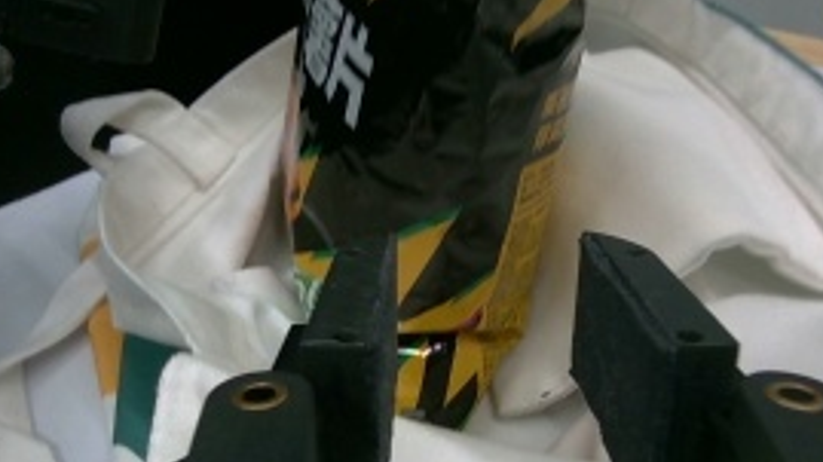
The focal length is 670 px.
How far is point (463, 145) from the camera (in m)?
0.166
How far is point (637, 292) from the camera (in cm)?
8.5
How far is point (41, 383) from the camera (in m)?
0.243
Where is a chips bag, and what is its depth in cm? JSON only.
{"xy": [442, 32], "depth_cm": 15.3}
